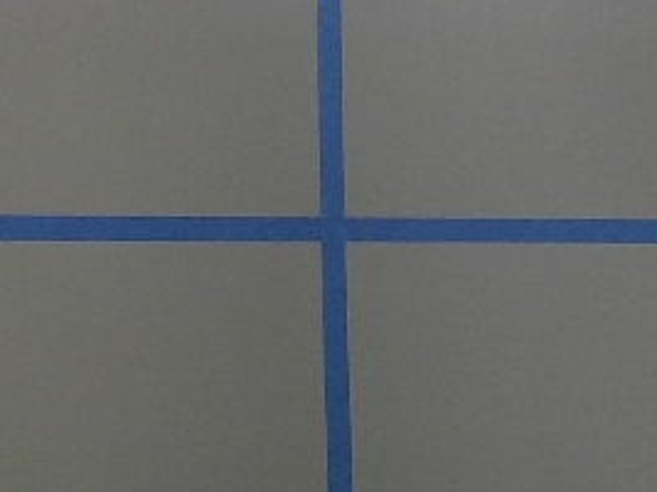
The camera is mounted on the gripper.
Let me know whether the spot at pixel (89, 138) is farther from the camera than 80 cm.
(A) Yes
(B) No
(B)
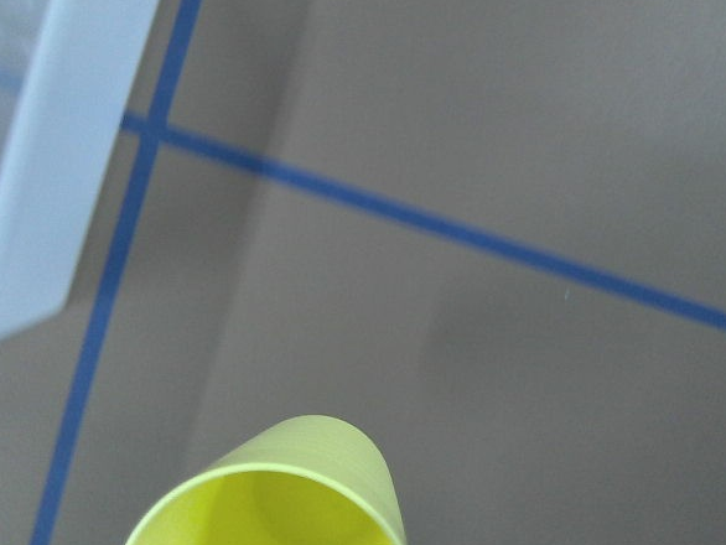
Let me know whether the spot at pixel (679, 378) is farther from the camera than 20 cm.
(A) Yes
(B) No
(A)
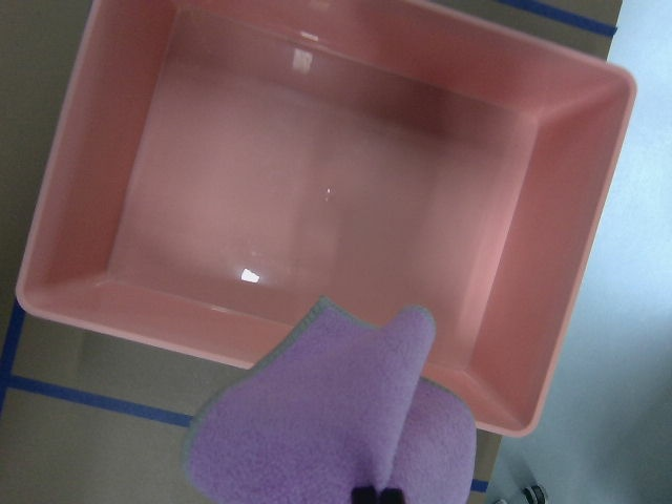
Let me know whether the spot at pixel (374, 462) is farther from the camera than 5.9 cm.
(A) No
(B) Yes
(B)
